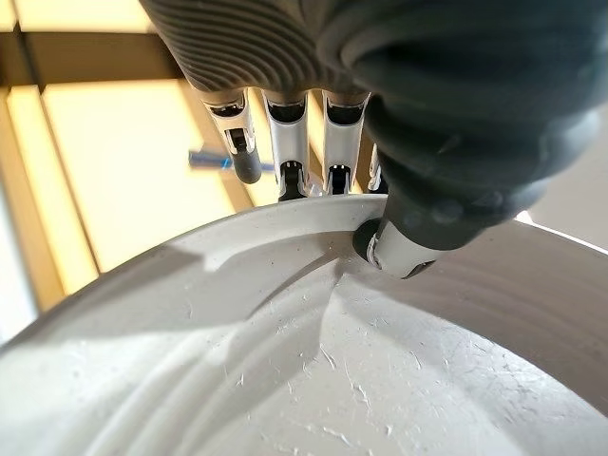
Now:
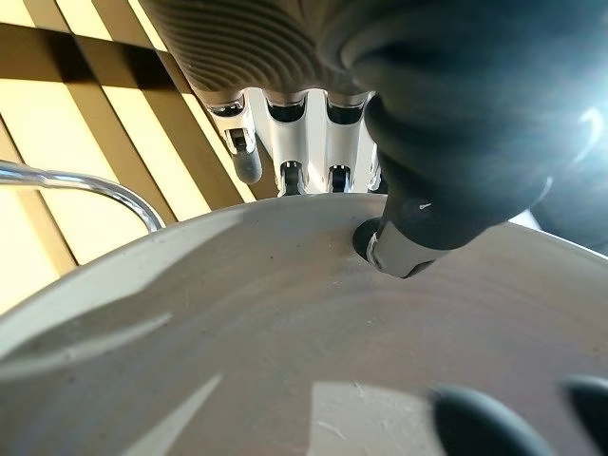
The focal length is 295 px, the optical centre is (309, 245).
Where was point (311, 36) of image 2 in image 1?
on the gripper
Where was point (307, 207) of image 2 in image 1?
moved
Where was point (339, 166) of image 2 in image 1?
on the gripper
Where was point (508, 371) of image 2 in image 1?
out of view
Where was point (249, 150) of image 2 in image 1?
on the gripper
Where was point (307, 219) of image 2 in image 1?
moved
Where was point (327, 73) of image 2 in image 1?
on the gripper
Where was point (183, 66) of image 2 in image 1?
on the gripper
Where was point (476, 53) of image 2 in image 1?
on the gripper
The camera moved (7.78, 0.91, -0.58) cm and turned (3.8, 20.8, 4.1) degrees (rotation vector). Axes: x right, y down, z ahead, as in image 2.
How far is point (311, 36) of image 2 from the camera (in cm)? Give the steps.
In image 1: it moves with the camera, so can't triangulate
Depth by eye: about 6.4 cm
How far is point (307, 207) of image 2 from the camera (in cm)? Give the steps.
In image 1: it moved, so can't triangulate
Depth by eye: about 11.3 cm
